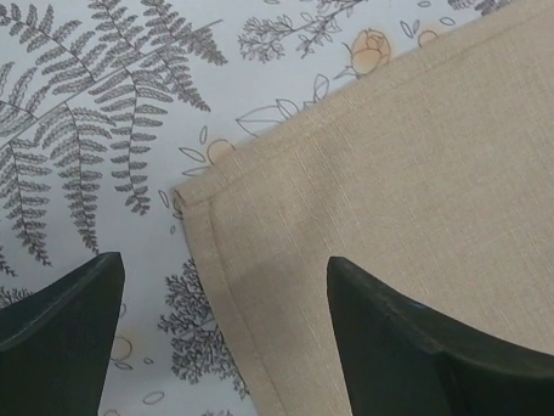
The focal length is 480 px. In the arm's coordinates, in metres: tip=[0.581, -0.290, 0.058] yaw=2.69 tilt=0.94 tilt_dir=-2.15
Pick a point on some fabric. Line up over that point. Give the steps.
Fabric: pixel (462, 170)
Where the gripper would land: (210, 260)
Offset right in the image ~ 0.103 m
Offset up in the image ~ 0.037 m
Image right, in the arm's axes = (cos(yaw), sin(yaw)) = (cos(2.69), sin(2.69)) = (-0.900, 0.436)
Image up, in the arm's axes = (-sin(yaw), cos(yaw)) = (-0.436, -0.900)
Move = offset right * image right + offset up * image up = 0.103 * (-0.900, 0.436) + 0.037 * (-0.436, -0.900) = (-0.109, 0.012) m
New position = tip + move = (0.581, -0.290) + (-0.109, 0.012) = (0.472, -0.278) m
Length of the move = sqrt((-0.109)**2 + 0.012**2) = 0.110 m
Lined up to begin with (within 0.02 m)? 0.110 >= 0.02, so no
